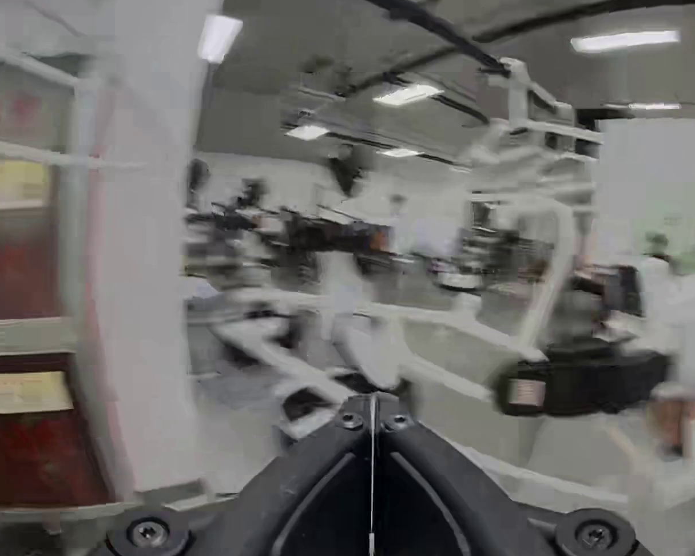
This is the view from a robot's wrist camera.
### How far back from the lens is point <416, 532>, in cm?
6.5 cm

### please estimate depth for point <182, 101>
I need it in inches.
36.0 in

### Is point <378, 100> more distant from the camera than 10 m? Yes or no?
no

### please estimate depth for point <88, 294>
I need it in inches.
28.9 in

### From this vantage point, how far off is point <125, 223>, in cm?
88.6 cm

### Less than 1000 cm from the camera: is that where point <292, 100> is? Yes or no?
yes

